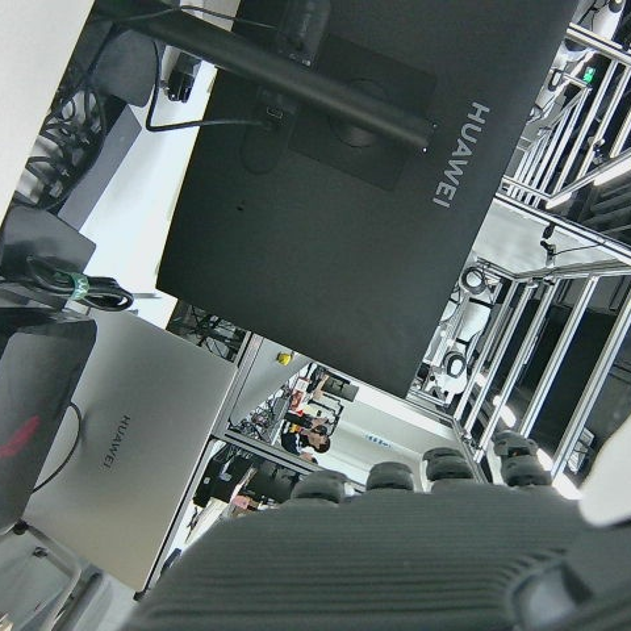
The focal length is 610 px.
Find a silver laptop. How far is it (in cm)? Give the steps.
Position in the image: (151, 391)
Endpoints: (80, 553), (168, 332)
Size in the image = sqrt((168 - 80)^2 + (553 - 332)^2) = 238 px
Actual size ≈ 30.5 cm
Depth = focal length * actual size / size in the image = 610 * 30.5 / 238 = 78.2 cm
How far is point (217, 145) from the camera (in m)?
0.65
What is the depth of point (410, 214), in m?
0.63
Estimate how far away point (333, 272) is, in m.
0.66
